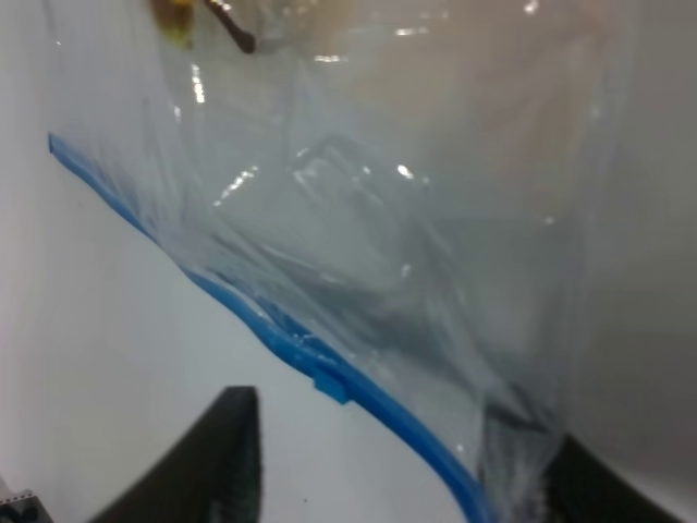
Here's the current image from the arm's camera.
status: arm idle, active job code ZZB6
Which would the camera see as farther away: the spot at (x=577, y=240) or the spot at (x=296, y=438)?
spot at (x=296, y=438)
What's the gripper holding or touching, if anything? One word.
Bag
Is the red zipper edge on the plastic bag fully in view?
The zipper edge is blue, not red.
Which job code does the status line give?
The active job code is ZZB6.
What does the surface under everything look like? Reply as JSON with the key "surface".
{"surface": "plain, smooth, whitish-grey"}
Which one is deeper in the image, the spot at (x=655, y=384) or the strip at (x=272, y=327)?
strip at (x=272, y=327)
